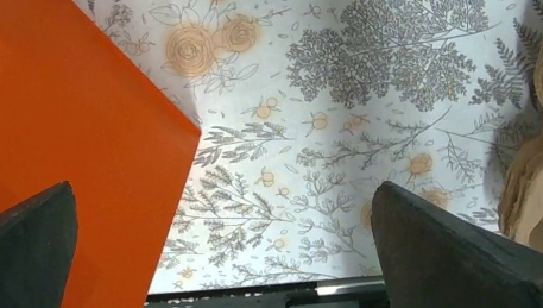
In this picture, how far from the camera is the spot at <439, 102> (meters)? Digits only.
0.423
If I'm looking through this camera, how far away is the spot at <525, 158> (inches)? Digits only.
15.3
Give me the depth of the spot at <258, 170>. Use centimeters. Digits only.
45.2
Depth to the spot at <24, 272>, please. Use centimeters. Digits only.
10.8
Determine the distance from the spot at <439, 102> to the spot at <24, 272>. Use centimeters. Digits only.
37.3
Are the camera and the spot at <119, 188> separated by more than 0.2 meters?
yes
